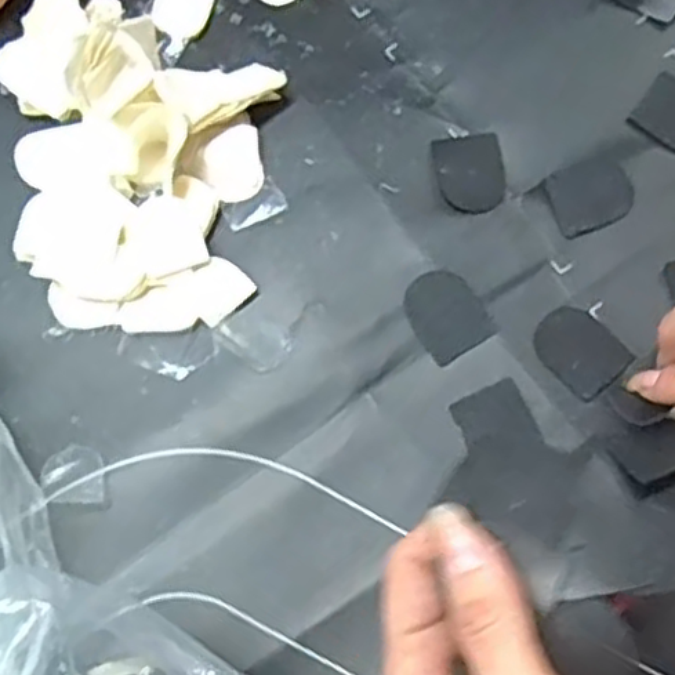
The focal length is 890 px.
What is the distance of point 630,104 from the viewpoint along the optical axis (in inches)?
14.65

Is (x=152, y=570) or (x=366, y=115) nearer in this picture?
(x=152, y=570)

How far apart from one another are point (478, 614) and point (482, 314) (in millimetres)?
147

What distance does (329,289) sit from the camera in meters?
0.35

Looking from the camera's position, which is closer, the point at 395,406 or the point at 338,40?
the point at 395,406

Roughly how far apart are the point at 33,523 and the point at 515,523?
17.6 centimetres

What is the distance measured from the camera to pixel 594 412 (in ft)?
1.11

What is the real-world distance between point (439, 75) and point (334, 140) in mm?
54

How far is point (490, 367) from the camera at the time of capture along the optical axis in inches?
13.55

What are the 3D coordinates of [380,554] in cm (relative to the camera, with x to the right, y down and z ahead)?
(1.6, 8.0, 33.0)

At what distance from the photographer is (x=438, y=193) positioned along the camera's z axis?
0.36 m

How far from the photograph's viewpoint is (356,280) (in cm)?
35.5

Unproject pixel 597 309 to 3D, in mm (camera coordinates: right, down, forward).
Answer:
(102, -11, 351)

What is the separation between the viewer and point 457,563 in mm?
238

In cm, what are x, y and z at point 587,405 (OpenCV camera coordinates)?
(9.5, 2.6, 33.9)

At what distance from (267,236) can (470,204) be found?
8.3 cm

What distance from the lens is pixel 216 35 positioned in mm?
384

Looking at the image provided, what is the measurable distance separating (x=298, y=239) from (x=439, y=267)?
0.06 m

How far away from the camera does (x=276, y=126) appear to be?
0.37 m

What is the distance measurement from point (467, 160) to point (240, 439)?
145mm

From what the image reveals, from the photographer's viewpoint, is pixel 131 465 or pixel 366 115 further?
pixel 366 115
